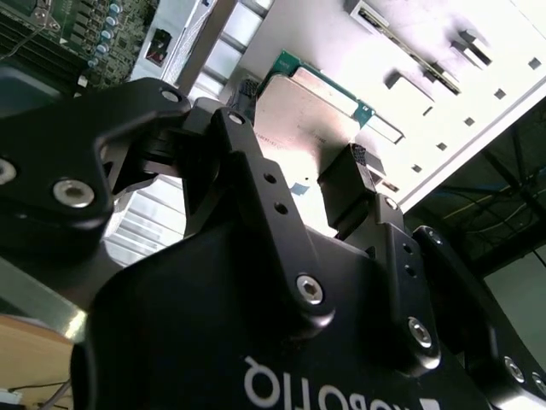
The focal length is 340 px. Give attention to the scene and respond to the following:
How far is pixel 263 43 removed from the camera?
33.7 centimetres

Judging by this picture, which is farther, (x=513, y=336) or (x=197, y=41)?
(x=197, y=41)

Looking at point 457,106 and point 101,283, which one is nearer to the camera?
point 101,283

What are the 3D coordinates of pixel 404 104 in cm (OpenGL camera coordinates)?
(14.7, 10.9, -37.1)

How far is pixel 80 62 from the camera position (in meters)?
0.33

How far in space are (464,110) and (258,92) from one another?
344mm

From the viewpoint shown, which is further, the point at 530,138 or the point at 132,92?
the point at 530,138

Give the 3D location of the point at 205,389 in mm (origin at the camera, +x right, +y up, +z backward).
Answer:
(-11, -30, -54)

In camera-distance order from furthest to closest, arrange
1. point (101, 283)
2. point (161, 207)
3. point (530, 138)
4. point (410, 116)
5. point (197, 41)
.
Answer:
point (530, 138), point (161, 207), point (410, 116), point (197, 41), point (101, 283)

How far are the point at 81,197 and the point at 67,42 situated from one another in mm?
343

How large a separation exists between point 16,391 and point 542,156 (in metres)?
2.14

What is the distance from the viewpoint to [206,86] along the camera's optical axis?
370mm

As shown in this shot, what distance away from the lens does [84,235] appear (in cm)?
6.2

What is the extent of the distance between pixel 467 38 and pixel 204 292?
36.8 centimetres

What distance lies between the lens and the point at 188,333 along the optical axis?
5.9 cm

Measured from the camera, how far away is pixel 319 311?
2.60 inches

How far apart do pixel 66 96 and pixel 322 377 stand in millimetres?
394

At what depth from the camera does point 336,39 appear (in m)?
0.33

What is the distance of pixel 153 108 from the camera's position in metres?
0.10

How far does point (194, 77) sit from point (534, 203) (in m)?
1.15

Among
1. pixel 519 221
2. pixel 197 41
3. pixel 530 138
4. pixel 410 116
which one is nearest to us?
pixel 197 41

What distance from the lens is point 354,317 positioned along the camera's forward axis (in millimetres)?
81

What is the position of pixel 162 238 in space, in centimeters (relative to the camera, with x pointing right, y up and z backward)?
(-16.8, -5.4, -52.4)
